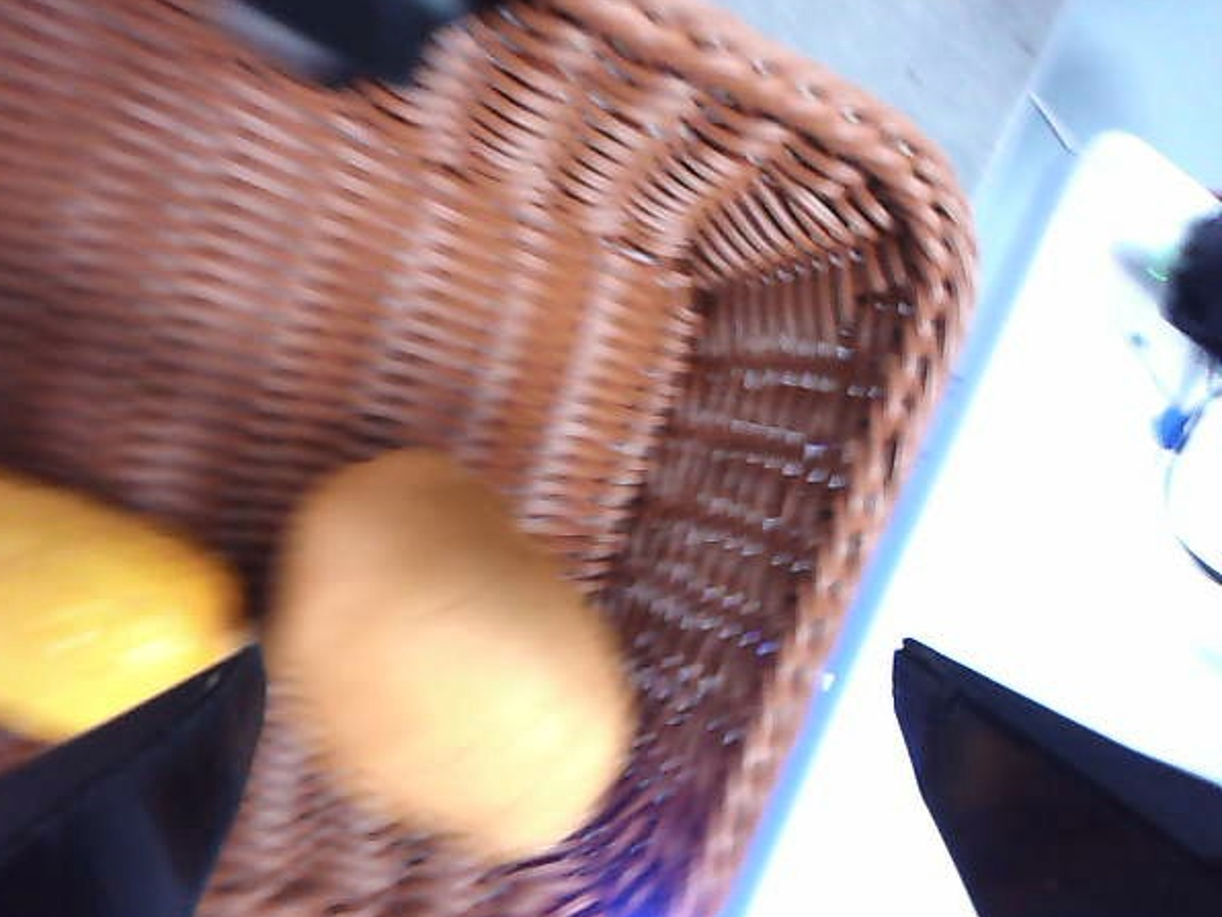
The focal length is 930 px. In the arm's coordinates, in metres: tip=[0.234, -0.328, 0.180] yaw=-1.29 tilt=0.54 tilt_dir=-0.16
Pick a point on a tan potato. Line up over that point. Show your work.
Tan potato: at (445, 649)
Where the gripper would land: (494, 649)
Error right in the picture ≈ -0.011 m
Error up in the picture ≈ 0.000 m
Picture right, in the arm's axes = (cos(yaw), sin(yaw)) = (cos(-1.29), sin(-1.29)) = (0.277, -0.961)
Picture up, in the arm's axes = (-sin(yaw), cos(yaw)) = (0.961, 0.277)
Move = error right × picture right + error up × picture up = -0.011 × (0.277, -0.961) + 0.000 × (0.961, 0.277) = (-0.003, 0.011) m
Target = tip + move = (0.234, -0.328) + (-0.003, 0.011) = (0.231, -0.317) m
Length of the move = √((-0.003)² + 0.011²) = 0.011 m
Lined up before the move (within 0.02 m)? 0.011 < 0.02, so yes
